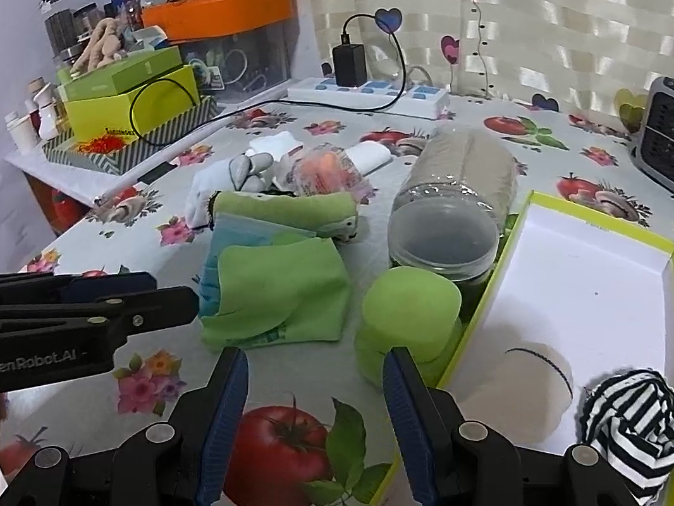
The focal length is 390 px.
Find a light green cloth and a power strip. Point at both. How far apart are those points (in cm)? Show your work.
Light green cloth: pixel (284, 293), depth ≈ 24.0 cm
Power strip: pixel (421, 102), depth ≈ 49.6 cm
Gap in the image plane ≈ 29.3 cm
Depth gap = 49.6 − 24.0 = 25.6 cm
Total distance = √(gap in the image plane² + depth gap²) = √(29.3² + 25.6²) = 38.9 cm
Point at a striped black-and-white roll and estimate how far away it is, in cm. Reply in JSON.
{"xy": [628, 419], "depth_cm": 13.7}
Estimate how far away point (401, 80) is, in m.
0.625
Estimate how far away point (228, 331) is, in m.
0.242
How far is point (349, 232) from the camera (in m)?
0.301
